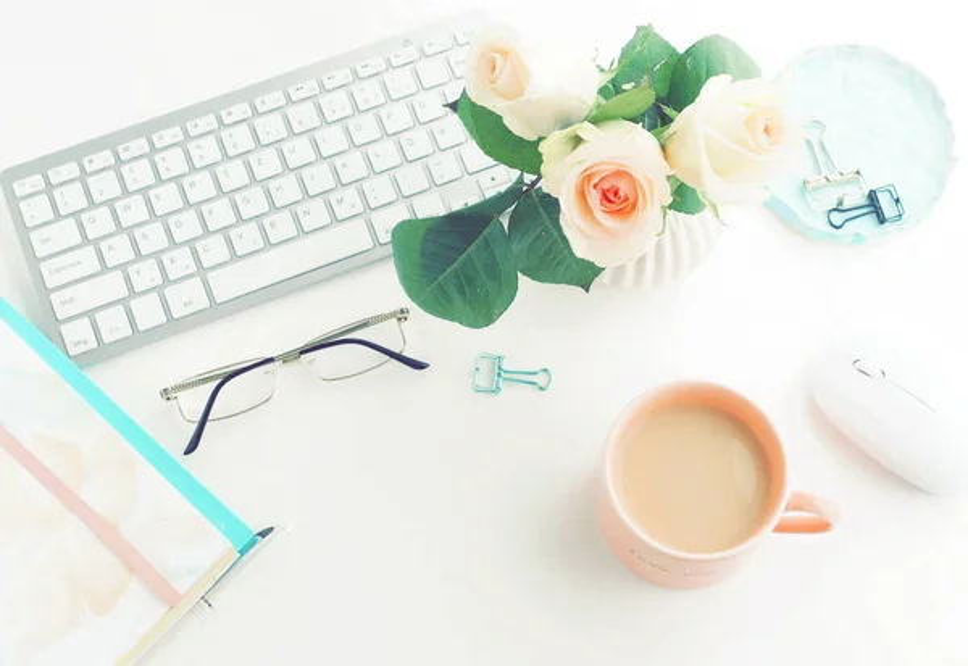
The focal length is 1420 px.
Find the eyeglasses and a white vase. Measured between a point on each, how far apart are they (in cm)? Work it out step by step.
Eyeglasses: at (265, 370), depth ≈ 77.4 cm
White vase: at (670, 252), depth ≈ 75.3 cm
Offset across the image ≈ 22.6 cm
Depth offset = 77.4 - 75.3 = 2.1 cm
Straight-line distance = sqrt(offset across the image^2 + depth offset^2) = sqrt(22.6^2 + 2.1^2) = 22.7 cm
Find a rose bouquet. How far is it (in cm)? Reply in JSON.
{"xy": [592, 165], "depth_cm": 58.5}
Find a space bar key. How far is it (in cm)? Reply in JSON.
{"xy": [289, 260], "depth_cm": 78.6}
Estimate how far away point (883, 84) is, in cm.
82.7
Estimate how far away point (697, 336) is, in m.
0.785
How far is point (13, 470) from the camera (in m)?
0.732
